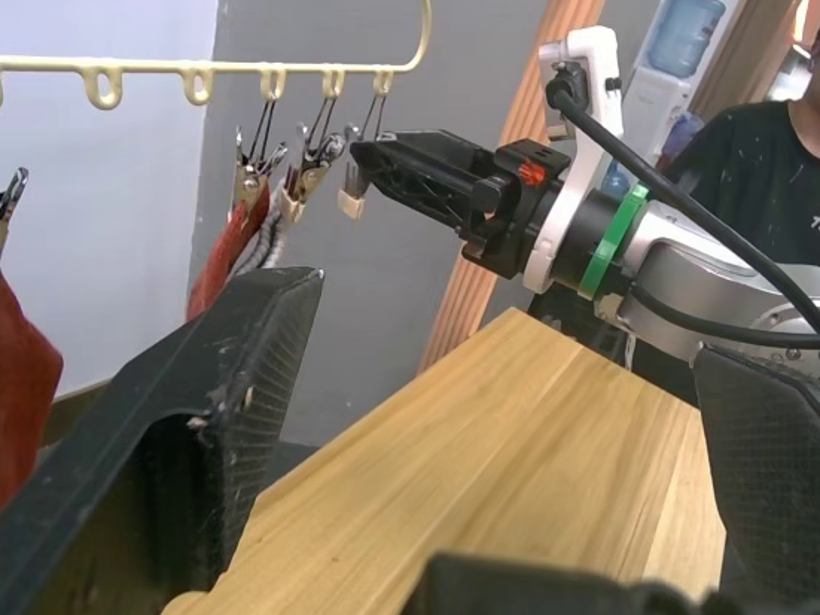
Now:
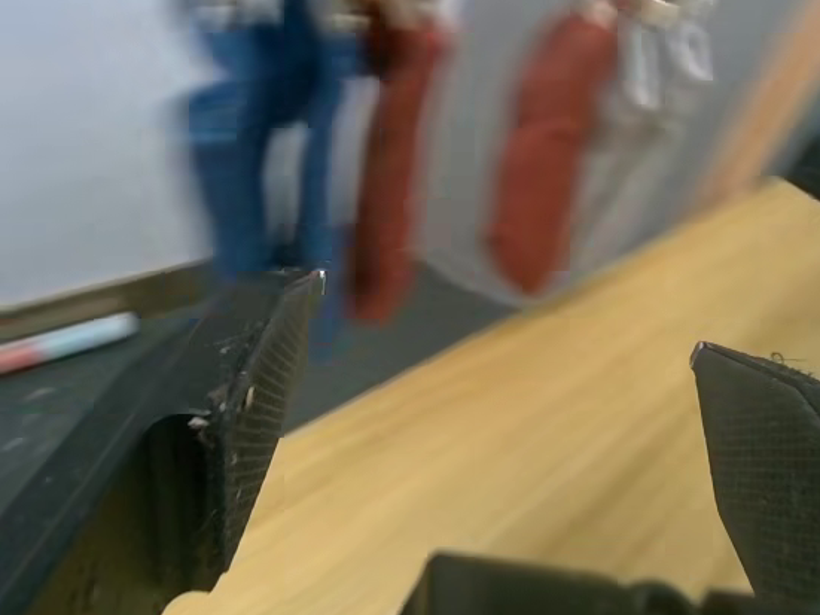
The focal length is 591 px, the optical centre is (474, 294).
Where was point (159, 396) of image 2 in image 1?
on the gripper
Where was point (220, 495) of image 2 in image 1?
on the gripper
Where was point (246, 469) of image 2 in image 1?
on the gripper
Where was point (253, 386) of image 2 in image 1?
on the gripper
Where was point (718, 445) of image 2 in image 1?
on the gripper
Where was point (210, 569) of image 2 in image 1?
on the gripper
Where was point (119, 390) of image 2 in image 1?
on the gripper
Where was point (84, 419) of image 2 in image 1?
on the gripper
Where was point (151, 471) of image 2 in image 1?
on the gripper
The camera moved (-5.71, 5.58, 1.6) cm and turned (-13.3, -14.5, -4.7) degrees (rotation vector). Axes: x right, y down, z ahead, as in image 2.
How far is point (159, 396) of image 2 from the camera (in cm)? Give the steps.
In image 1: it moves with the camera, so can't triangulate
Estimated depth ≈ 6.1 cm
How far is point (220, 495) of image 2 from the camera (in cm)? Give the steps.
In image 1: it moves with the camera, so can't triangulate
Estimated depth ≈ 6.3 cm
